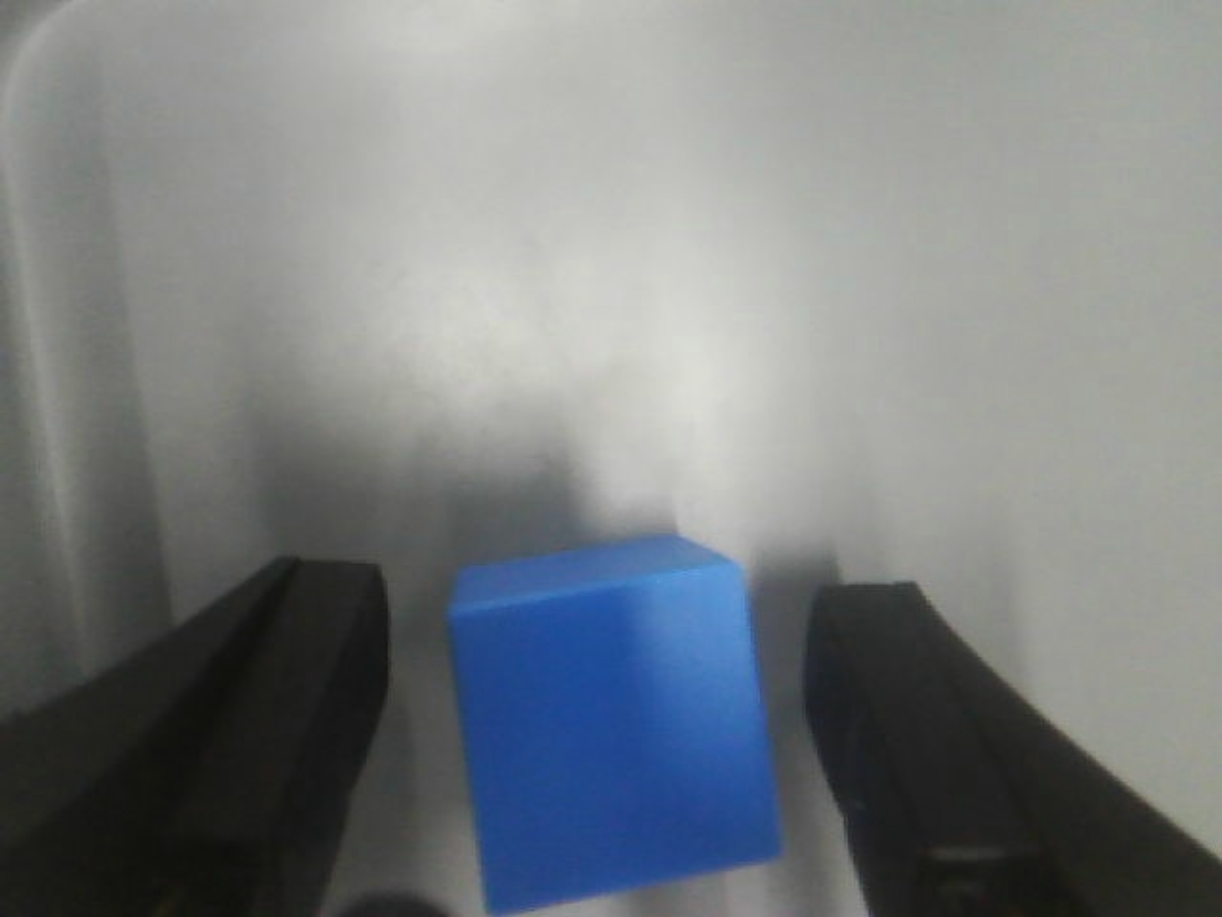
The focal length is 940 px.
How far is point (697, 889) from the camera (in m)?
0.143
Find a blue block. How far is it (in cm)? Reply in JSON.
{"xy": [613, 707], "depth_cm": 10.9}
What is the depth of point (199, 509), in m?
0.137
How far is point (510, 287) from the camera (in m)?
0.139
